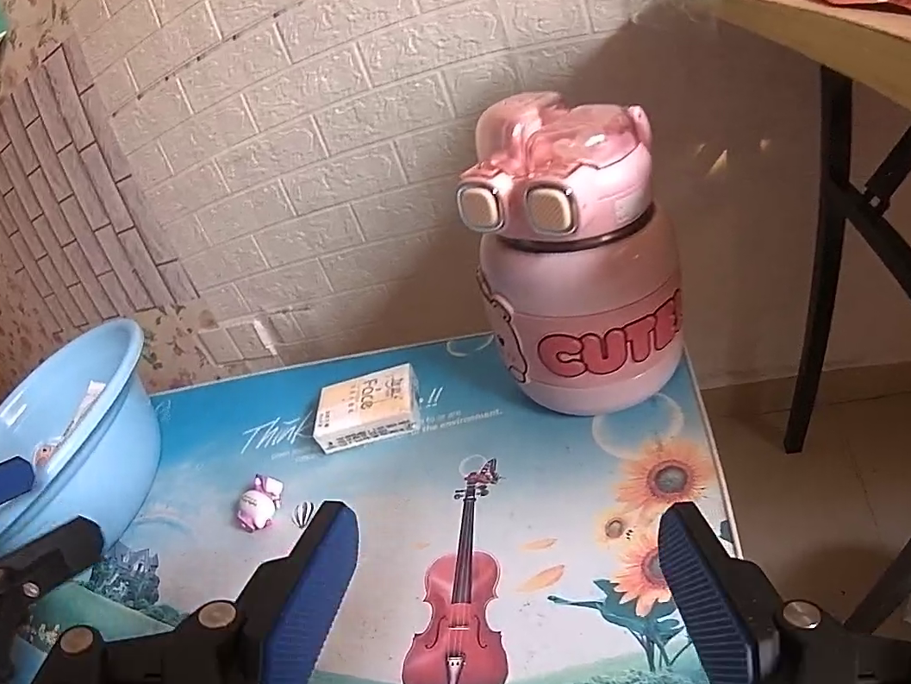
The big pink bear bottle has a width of 4 inches.
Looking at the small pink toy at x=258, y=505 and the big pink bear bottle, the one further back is the small pink toy.
